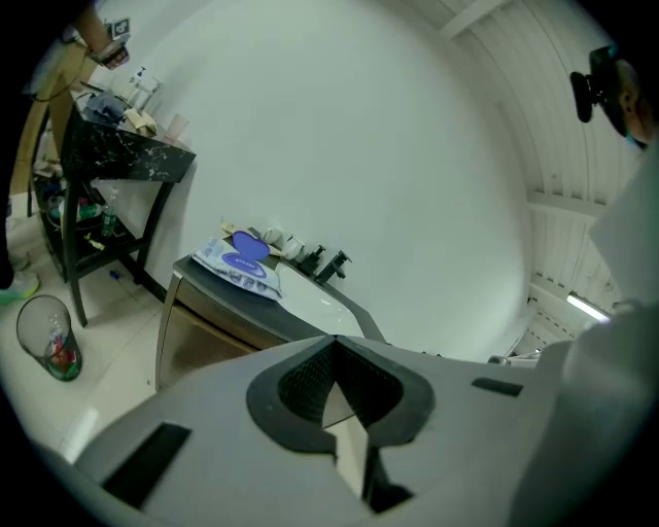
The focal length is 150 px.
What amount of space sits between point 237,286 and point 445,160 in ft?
3.609

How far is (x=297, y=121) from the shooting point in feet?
1.689

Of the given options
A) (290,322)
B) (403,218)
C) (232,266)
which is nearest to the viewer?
(232,266)

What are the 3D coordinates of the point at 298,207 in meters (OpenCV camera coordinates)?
(-0.143, -0.232, 0.643)

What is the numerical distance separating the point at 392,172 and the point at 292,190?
1.544ft

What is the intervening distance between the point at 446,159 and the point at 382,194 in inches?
18.79

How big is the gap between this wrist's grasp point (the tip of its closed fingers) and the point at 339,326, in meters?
0.555

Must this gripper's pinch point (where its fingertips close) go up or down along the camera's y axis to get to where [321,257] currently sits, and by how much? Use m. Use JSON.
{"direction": "up", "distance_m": 0.069}

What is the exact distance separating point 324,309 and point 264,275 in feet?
1.244

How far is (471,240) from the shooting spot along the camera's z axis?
86.5 cm

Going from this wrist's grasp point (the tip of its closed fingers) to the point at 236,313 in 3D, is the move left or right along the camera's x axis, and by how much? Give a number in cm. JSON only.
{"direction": "left", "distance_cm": 18.5}

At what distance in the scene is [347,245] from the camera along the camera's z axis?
0.737 meters

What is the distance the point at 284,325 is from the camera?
12.65 inches

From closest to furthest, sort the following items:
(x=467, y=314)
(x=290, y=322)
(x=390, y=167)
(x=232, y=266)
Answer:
1. (x=232, y=266)
2. (x=290, y=322)
3. (x=390, y=167)
4. (x=467, y=314)

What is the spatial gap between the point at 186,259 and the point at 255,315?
17.7 centimetres

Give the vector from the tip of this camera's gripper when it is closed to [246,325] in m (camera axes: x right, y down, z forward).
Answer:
(-0.171, 0.071, 0.155)

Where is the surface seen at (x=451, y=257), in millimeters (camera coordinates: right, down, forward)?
(792, -21, 878)

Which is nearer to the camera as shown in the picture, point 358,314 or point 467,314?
point 358,314

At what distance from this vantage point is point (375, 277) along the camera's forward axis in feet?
2.707

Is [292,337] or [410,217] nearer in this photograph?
[292,337]

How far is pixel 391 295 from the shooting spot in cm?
89.0

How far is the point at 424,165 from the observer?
65.7cm

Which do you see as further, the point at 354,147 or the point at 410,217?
the point at 410,217

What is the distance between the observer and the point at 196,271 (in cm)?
24.1

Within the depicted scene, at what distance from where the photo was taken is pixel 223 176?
0.537m

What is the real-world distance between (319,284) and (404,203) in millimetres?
576

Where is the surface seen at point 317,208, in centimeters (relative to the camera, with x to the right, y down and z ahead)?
(-6.0, -23.1, 65.8)
